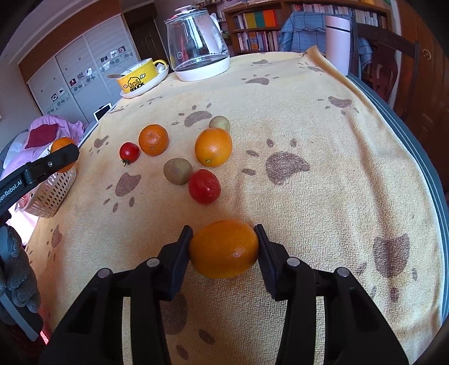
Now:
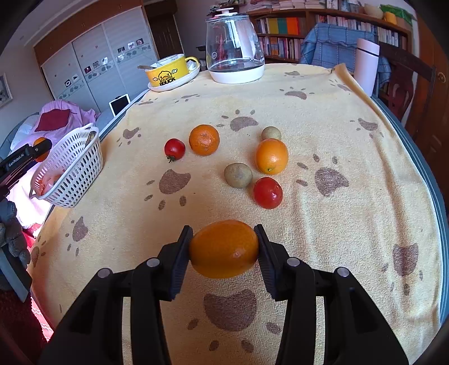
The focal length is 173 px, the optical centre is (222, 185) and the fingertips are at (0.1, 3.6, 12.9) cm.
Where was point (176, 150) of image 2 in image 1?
[129, 153]
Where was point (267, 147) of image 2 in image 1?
[205, 137]
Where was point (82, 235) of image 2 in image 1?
[57, 242]
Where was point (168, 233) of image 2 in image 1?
[118, 233]
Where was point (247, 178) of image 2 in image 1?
[184, 173]
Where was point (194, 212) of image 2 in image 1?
[140, 212]
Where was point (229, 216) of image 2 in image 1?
[169, 214]
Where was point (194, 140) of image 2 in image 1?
[142, 141]
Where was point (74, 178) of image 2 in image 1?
[48, 190]
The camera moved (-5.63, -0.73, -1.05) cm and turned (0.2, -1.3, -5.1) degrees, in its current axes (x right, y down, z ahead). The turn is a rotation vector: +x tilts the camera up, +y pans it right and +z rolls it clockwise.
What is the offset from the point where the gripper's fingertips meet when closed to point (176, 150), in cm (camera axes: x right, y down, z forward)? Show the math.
Same point in image 1: (129, 153)
Lens distortion: too large to triangulate
Estimated depth ≈ 22.0 cm
Right of the camera ≈ -6.2 cm
Down from the camera ≈ -4.5 cm
Offset = (right, down, depth) - fingertips = (-6.2, -4.5, 22.0) - (0.1, 3.6, 12.9) = (-6.3, -8.1, 9.1) cm
Would the fingertips close on that exact spot? no
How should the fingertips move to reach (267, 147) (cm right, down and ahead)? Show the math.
Same point in image 1: (205, 137)
Lens distortion: small
Without the rotation = (205, 137) rotated by (-0.2, 1.3, 5.1) degrees = (213, 137)
Parallax in x = 213 - 267 = -54 px
Pixels from centre = 213 - 222 = -9 px
Depth = (focal length · move right - pixels from centre · move ahead) / parallax = (173 · (-5.63) - (-9) · (-1.05)) / (-54) = (-973.99 - 9.45) / (-54) = -983.44 / (-54) = 18.2 cm
Right of the camera = (x - centre x) · depth / focal length = (267 - 222) · 18.2 / 173 = 4.7 cm
Down from the camera = (y - centre y) · depth / focal length = (147 - 185) · 18.2 / 173 = -4.0 cm
Offset = (right, down, depth) - fingertips = (4.7, -4.0, 18.2) - (0.1, 3.6, 12.9) = (4.6, -7.6, 5.3) cm
Would the fingertips close on that exact spot? no
